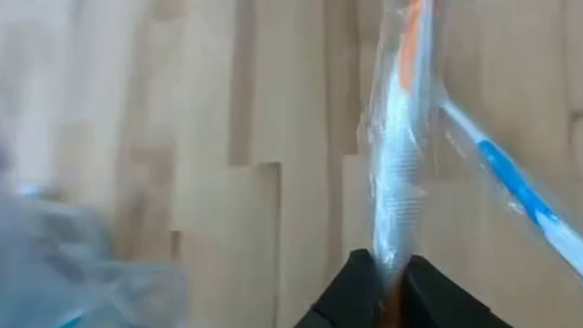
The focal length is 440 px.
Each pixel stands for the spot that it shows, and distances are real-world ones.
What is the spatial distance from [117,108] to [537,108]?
312mm

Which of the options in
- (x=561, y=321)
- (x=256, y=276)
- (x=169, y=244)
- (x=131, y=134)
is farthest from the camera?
(x=131, y=134)

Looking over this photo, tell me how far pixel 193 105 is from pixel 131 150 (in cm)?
6.3

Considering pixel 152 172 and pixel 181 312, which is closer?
pixel 181 312

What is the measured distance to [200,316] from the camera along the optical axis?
29.7cm

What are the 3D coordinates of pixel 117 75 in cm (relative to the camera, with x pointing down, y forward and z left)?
(-7.2, 38.7, 14.1)

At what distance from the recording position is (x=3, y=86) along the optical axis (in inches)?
17.63

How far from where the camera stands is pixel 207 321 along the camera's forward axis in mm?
294

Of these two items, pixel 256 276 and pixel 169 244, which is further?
pixel 169 244

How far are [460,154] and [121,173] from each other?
10.00 inches

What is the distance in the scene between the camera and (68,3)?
43.6 centimetres

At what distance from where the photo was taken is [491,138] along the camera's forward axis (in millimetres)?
241

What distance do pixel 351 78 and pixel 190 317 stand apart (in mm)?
193

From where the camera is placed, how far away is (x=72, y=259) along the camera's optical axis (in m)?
0.304

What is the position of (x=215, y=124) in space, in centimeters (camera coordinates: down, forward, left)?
(-2.8, 33.1, 5.4)

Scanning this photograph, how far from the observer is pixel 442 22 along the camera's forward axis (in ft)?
0.893

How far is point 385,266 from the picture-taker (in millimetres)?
96
